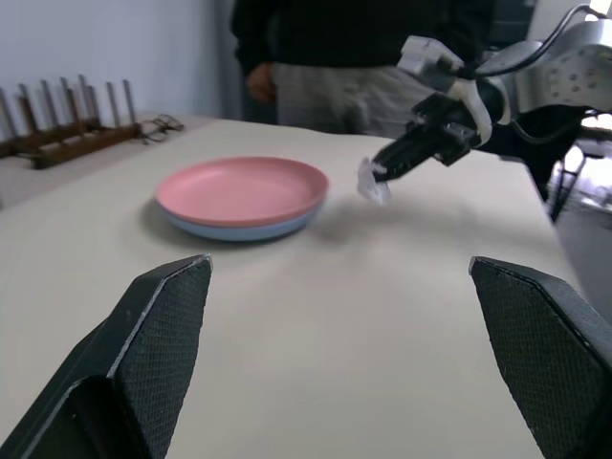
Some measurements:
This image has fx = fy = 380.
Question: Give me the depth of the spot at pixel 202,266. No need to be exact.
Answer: Close to 4 inches.

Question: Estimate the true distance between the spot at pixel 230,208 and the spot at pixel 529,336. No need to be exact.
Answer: Roughly 15 inches in a straight line.

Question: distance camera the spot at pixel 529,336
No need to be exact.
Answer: Approximately 3 inches.

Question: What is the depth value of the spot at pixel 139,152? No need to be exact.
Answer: Somewhere near 25 inches.

